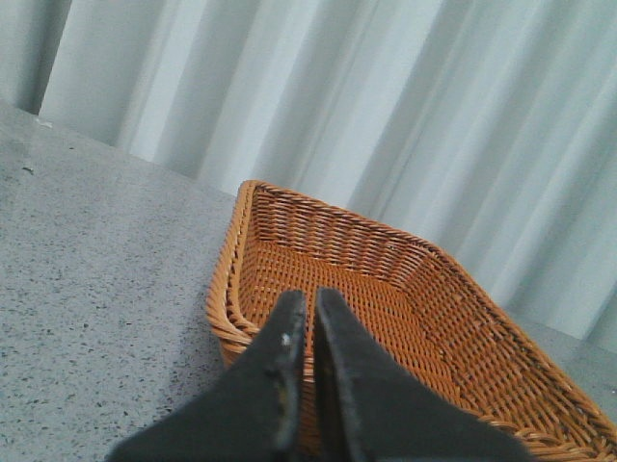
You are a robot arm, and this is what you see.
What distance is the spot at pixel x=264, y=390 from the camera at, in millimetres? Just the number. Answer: 68
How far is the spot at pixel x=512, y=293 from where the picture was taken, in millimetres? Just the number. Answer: 692
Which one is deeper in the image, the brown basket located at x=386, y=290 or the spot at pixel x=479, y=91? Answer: spot at pixel x=479, y=91
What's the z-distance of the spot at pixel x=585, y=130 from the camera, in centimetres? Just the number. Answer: 62.9
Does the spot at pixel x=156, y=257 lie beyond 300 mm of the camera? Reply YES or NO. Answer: YES
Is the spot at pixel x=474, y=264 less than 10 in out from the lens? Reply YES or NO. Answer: NO
